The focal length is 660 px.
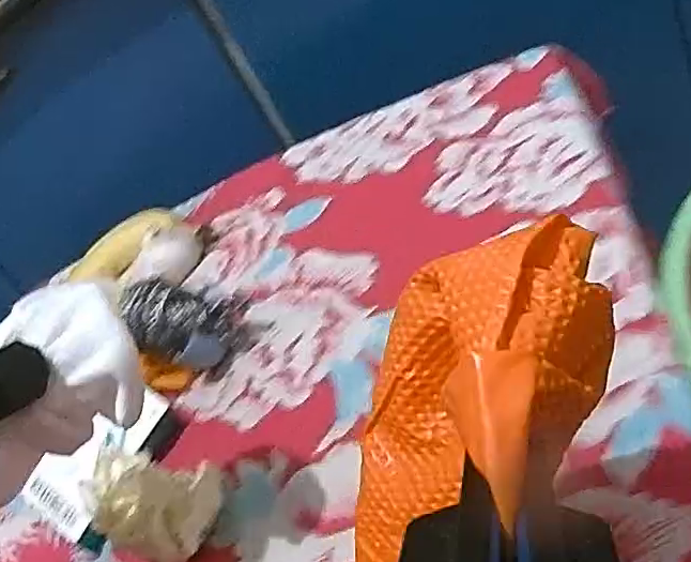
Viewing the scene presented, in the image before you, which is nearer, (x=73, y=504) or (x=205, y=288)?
(x=73, y=504)

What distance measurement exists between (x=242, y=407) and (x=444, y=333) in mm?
207

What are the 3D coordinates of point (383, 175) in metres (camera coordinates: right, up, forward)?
(0.023, 0.067, 0.413)

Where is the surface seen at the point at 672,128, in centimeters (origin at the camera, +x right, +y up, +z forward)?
(39.4, 19.2, 72.0)

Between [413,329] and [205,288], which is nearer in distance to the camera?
[413,329]

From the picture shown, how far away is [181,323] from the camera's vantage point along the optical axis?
13.38 inches

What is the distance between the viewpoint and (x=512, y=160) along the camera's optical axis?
353mm

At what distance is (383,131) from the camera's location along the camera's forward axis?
46.2 cm

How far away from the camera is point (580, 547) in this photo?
8.3 cm

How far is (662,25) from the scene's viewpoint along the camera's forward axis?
63.8cm

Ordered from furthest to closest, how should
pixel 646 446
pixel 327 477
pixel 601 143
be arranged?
pixel 601 143
pixel 327 477
pixel 646 446

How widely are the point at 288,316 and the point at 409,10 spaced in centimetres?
39.9

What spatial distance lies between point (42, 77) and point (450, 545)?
2.192ft

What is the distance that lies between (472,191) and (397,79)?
1.139 ft

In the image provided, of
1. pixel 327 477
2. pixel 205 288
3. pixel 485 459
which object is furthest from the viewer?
pixel 205 288

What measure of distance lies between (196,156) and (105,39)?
16.2cm

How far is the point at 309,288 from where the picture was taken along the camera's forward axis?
36.4 centimetres

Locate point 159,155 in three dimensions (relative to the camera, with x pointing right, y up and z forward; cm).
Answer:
(-20.3, 13.1, 67.9)

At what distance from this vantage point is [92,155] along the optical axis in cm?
66.8

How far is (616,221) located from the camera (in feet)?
0.903

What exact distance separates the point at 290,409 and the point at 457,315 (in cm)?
19.1

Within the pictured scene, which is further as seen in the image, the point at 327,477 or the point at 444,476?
the point at 327,477

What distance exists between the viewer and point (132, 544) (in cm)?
25.2
